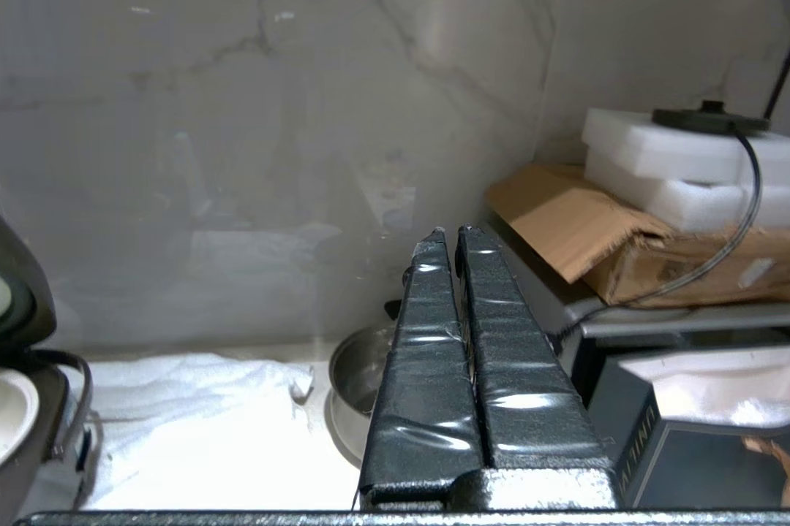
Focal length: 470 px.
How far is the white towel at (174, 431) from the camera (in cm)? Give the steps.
Physical size ≈ 28.3 cm
Opposite edges: (101, 431), (308, 431)
Apparent size = 308 − 101 = 207 px
Distance = focal length × physical size / apparent size = 470 × 28.3 / 207 = 64.3 cm
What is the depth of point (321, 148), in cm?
70.6
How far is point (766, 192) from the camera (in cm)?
56.1
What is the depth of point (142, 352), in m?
0.79
